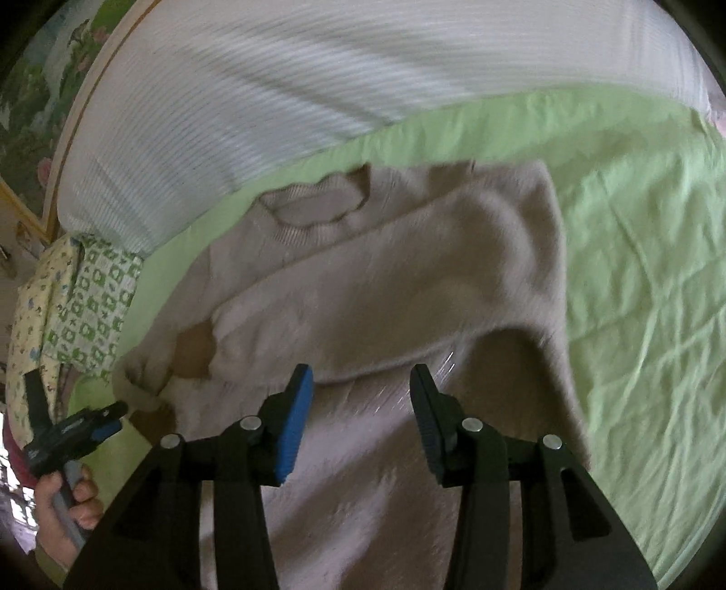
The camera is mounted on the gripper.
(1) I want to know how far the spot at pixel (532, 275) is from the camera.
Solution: Estimated at 163 mm.
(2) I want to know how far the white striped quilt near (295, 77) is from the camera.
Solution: Estimated at 232 mm.
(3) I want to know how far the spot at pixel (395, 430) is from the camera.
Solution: Estimated at 190 mm.
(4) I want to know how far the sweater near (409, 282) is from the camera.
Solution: Estimated at 230 mm.
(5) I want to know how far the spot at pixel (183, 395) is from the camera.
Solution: Estimated at 287 mm.
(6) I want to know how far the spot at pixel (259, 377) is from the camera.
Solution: Estimated at 253 mm.
